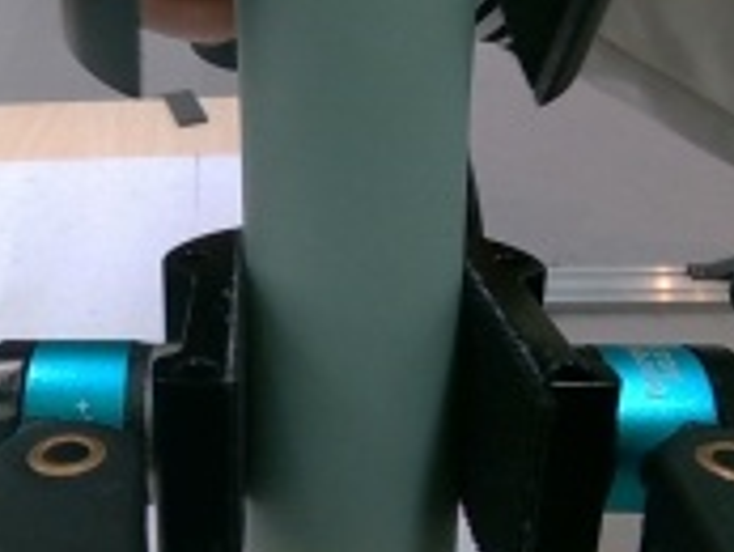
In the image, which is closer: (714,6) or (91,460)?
(91,460)

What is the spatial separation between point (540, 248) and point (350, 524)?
141.6 centimetres

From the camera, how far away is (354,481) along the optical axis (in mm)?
97

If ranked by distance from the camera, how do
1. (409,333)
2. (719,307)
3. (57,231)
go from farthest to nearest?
(719,307), (57,231), (409,333)

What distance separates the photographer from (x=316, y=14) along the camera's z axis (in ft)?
0.280

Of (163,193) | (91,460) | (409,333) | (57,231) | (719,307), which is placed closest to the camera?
(91,460)

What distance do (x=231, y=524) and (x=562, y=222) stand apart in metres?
1.494

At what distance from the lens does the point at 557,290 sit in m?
1.402

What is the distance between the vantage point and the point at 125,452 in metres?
0.069

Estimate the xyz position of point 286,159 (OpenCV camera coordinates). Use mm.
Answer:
(-8, -11, 90)

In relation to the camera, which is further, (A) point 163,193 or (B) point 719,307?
(B) point 719,307

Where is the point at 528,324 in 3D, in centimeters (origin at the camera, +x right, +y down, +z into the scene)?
(1.5, 0.5, 8.9)

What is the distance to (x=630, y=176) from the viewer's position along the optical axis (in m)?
1.659

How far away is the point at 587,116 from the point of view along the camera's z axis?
1799 mm

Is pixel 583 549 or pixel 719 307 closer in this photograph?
pixel 583 549

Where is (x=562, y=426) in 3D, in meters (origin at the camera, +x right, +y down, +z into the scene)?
(0.016, 0.013, 0.079)

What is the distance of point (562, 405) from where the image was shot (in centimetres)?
7.9

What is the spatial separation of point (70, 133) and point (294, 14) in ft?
1.695

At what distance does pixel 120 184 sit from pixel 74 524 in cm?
47.8

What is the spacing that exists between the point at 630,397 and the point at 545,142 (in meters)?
1.684

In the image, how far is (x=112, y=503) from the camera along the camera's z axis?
0.206ft

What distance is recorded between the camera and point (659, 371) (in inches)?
3.32
